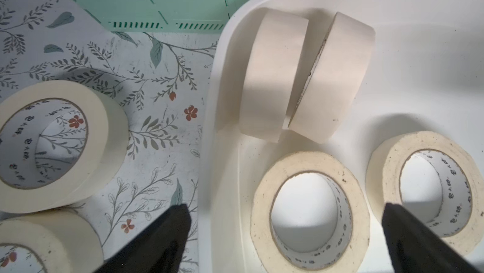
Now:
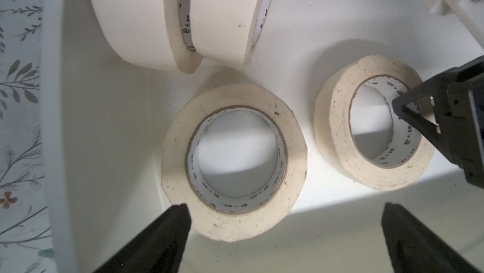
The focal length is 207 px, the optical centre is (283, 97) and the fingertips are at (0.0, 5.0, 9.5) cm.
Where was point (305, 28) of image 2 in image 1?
[362, 101]
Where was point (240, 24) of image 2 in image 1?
[334, 119]
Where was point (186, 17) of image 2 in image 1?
[294, 110]
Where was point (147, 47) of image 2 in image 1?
[265, 128]
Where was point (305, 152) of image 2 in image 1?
[367, 219]
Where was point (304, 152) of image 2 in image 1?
[367, 219]
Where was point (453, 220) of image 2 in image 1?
out of view
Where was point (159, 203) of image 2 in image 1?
[241, 247]
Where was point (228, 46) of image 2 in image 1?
[320, 131]
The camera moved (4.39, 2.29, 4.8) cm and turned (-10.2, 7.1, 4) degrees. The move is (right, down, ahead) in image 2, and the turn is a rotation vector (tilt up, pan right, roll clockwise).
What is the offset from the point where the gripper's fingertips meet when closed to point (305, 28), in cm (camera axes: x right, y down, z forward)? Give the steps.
In image 1: (362, 101)
Lens distortion: small, but non-square pixels can throw off triangulation
Depth by eye ~ 23.0 cm
Right of the camera ~ 2.5 cm
Down from the camera ~ -7.2 cm
Offset = (right, down, depth) - fingertips = (2.5, -7.2, 23.0) - (0.0, 5.0, 9.5) = (2.5, -12.2, 13.5) cm
Would closing now pinch that exact spot? no
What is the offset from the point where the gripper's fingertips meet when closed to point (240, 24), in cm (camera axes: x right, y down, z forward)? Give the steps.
In image 1: (334, 119)
Lens distortion: small
Corrected for the turn = (334, 119) rotated by (10.2, -7.1, -4) degrees = (307, 79)
Shift in x = 307 - 240 = 67 px
Pixels from centre = 307 - 283 = 24 px
Depth = (focal length * move right - pixels from centre * move ahead) / shift = (207 * 4.39 - 24 * 4.8) / 67 = (908.73 - 115.2) / 67 = 793.53 / 67 = 11.8 cm
Right of the camera ~ -2.4 cm
Down from the camera ~ -3.9 cm
Offset = (right, down, depth) - fingertips = (-2.4, -3.9, 11.8) - (0.0, 5.0, 9.5) = (-2.4, -8.9, 2.3) cm
Would closing now pinch that exact spot? no
